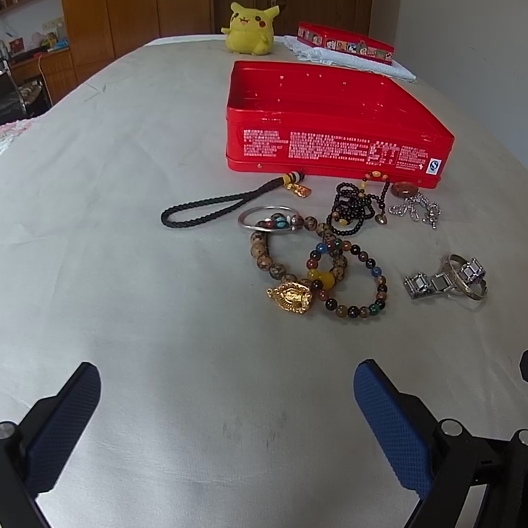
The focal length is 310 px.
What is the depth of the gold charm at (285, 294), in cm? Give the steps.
Physical size ≈ 3.0 cm
Endpoints: (267, 291), (312, 300)
Size in pixels = sqrt((312 - 267)^2 + (300 - 291)^2) = 46 px
Distance from the camera = focal length * physical size / size in pixels = 310 * 3.0 / 46 = 20.2 cm
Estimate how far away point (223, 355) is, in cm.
18.1
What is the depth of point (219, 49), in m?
0.75
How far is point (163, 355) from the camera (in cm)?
18.1
